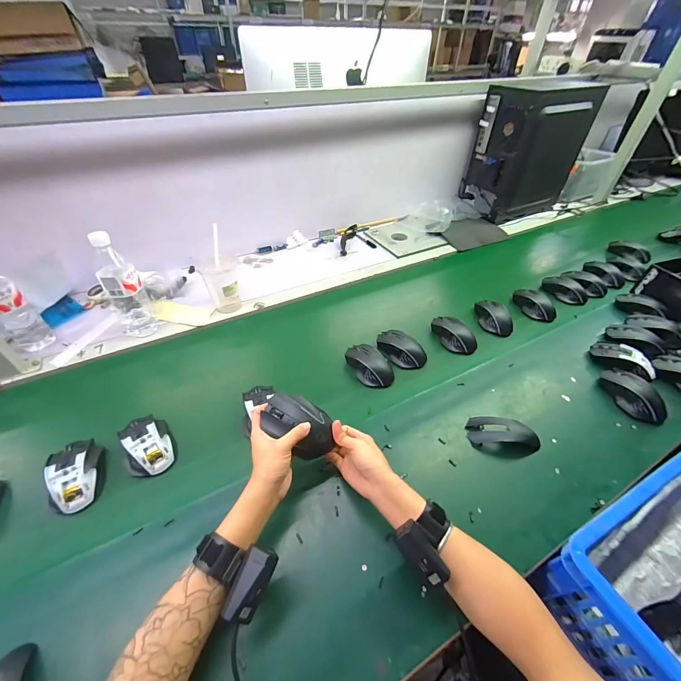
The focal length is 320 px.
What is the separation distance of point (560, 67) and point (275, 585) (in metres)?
1.85

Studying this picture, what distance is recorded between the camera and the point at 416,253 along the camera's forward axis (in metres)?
1.01

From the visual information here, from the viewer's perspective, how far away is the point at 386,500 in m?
0.42

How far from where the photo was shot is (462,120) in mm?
1064

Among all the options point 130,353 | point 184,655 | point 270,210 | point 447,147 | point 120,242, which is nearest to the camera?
point 184,655

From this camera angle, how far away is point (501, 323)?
743mm

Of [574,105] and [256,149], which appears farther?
[574,105]

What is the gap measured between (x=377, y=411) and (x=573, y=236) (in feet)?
3.80

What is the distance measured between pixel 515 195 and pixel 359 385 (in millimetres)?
918

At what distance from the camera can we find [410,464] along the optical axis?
0.52 metres

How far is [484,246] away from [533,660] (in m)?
1.05

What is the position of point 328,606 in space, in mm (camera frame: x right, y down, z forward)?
(-15, 334, 396)

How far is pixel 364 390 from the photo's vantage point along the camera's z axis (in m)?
0.64

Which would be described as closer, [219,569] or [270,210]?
[219,569]

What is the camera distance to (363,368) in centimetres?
64.6

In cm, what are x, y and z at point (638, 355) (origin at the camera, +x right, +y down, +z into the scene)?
(61.0, 3.3, 65.6)

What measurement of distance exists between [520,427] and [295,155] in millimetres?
869

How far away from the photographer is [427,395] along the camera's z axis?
24.70 inches

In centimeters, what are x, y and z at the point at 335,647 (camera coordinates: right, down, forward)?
(-0.5, 36.0, 36.9)

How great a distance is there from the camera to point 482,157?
1127 mm

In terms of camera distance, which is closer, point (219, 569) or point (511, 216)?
point (219, 569)

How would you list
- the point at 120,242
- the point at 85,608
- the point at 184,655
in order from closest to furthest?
1. the point at 184,655
2. the point at 85,608
3. the point at 120,242

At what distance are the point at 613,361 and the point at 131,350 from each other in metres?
1.05
